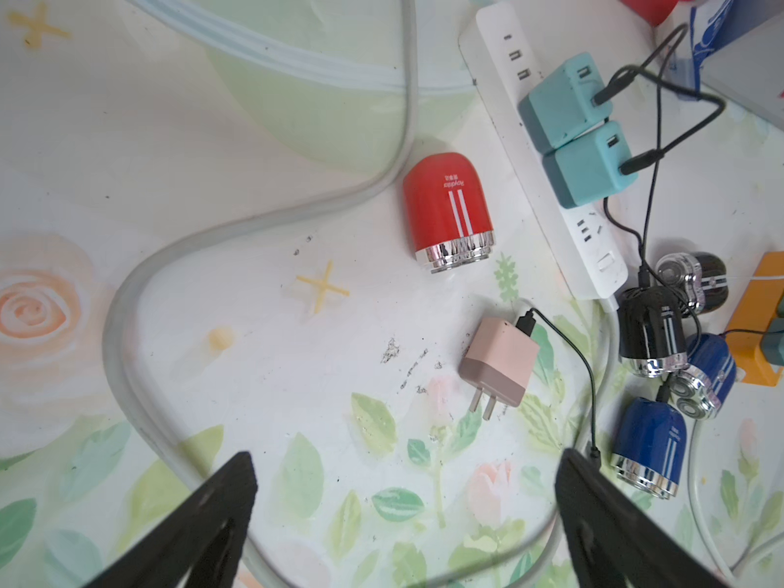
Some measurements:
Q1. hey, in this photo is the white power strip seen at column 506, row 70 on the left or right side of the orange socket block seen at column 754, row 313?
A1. Left.

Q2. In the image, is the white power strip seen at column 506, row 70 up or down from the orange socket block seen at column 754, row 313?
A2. Up.

